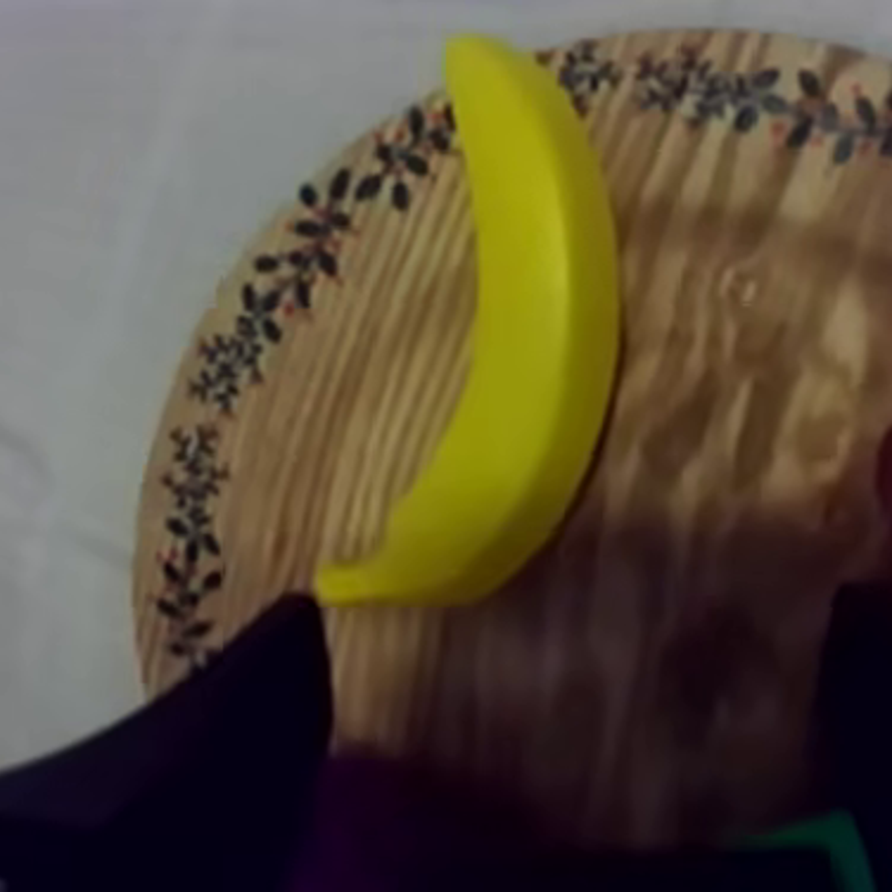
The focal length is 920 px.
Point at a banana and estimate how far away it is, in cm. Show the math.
Location: (478, 513)
Edge pixels: (435, 601), (561, 89)
Size in pixels = √((561 - 435)² + (601 - 89)²) = 527 px
Real size ≈ 14.1 cm
Distance = focal length · real size / size in pixels = 920 · 14.1 / 527 = 24.6 cm
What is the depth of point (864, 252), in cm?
22.2
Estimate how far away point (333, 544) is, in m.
0.266
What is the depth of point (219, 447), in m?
0.274
